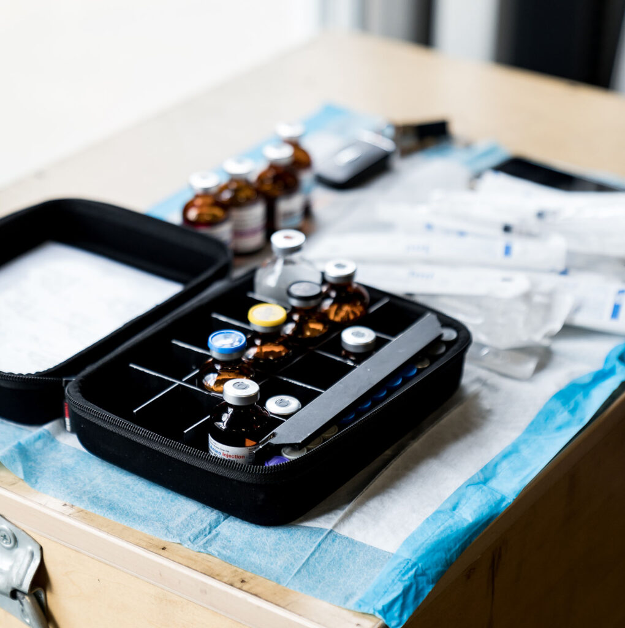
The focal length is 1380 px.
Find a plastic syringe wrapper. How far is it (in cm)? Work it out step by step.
Position in the image: (445, 249)
Edges: (311, 243), (565, 254)
Apparent size = √((565 - 311)² + (254 - 243)²) = 254 px
True size ≈ 18.3 cm
Distance from the camera = focal length × true size / apparent size = 1380 × 18.3 / 254 = 99.4 cm
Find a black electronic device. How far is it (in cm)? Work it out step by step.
Position in the image: (553, 176)
Edges: (496, 165), (624, 189)
Apparent size = √((624 - 496)² + (189 - 165)²) = 130 px
True size ≈ 10.7 cm
Distance from the camera = focal length × true size / apparent size = 1380 × 10.7 / 130 = 113.6 cm
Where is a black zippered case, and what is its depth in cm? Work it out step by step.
Position in the image: (312, 375)
Edges: (73, 425), (459, 378)
Apparent size = √((459 - 73)² + (425 - 378)²) = 389 px
True size ≈ 23.5 cm
Distance from the camera = focal length × true size / apparent size = 1380 × 23.5 / 389 = 83.4 cm
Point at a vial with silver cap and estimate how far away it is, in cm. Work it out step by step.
Position in the image: (243, 206)
Edges: (234, 159), (252, 252)
Apparent size = √((252 - 234)² + (252 - 159)²) = 95 px
True size ≈ 7.0 cm
Distance from the camera = focal length × true size / apparent size = 1380 × 7.0 / 95 = 101.7 cm
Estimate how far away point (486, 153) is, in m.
1.193
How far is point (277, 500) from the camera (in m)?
0.783
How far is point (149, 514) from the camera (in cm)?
80.4
